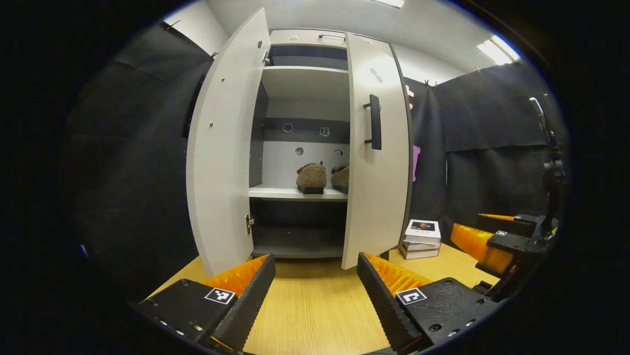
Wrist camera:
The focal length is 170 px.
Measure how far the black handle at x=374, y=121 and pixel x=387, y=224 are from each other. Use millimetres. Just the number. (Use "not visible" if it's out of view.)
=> 288
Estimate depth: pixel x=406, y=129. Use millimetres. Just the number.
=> 431
